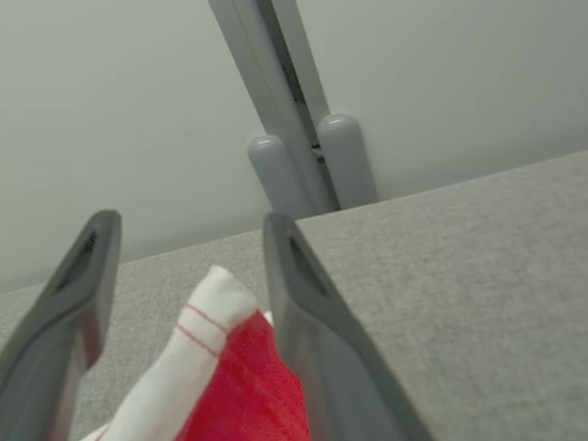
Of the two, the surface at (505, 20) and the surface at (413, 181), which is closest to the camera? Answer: The surface at (505, 20)
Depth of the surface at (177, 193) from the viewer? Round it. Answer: Roughly 51 cm
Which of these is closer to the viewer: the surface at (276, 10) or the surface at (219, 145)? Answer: The surface at (276, 10)
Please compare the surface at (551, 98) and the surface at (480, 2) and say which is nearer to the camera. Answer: The surface at (480, 2)
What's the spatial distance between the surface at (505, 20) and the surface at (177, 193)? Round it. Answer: Roughly 33 cm
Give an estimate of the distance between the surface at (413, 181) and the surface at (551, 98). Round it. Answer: Roughly 13 cm
